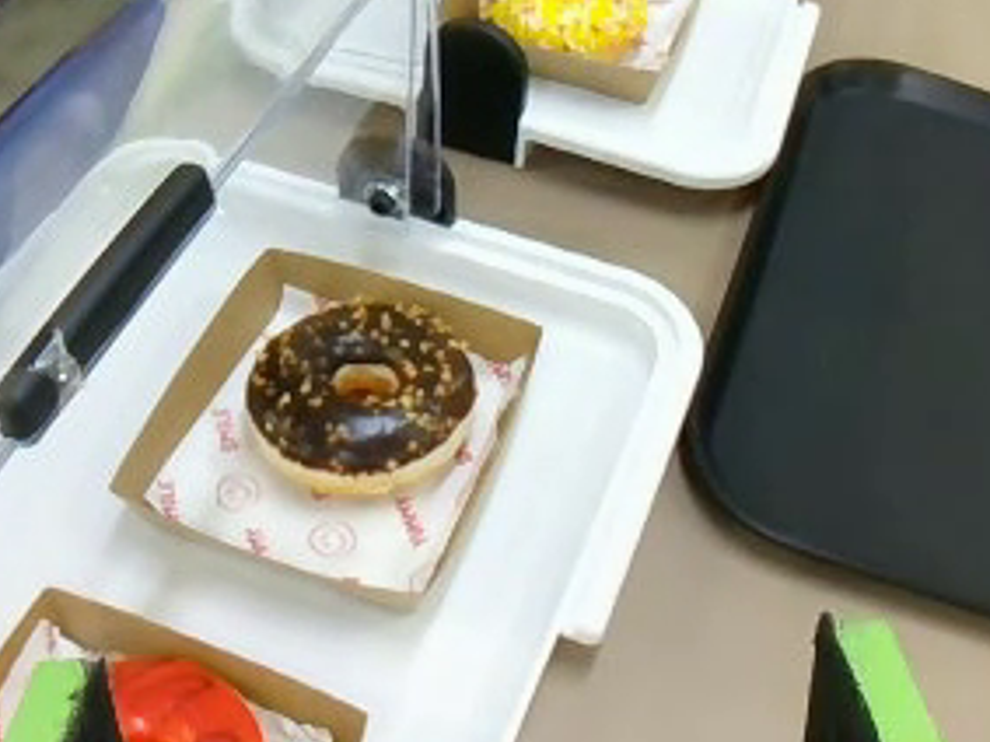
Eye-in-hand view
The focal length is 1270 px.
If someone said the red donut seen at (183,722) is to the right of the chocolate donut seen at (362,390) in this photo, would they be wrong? yes
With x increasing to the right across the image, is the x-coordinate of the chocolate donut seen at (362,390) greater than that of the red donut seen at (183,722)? yes
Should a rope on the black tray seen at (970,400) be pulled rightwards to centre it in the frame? no
